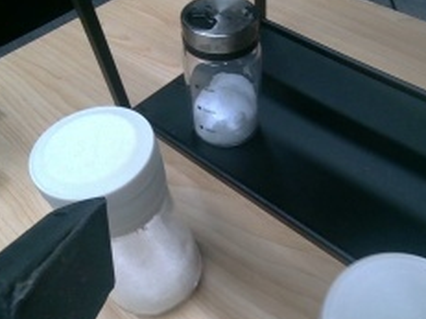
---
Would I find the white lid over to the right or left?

Left.

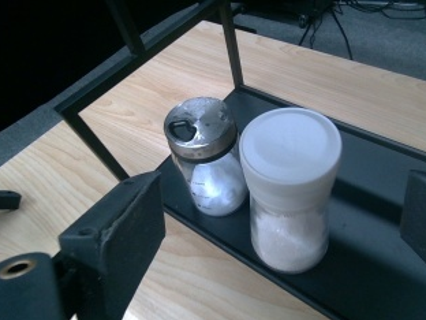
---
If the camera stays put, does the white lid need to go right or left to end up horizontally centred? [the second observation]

Left.

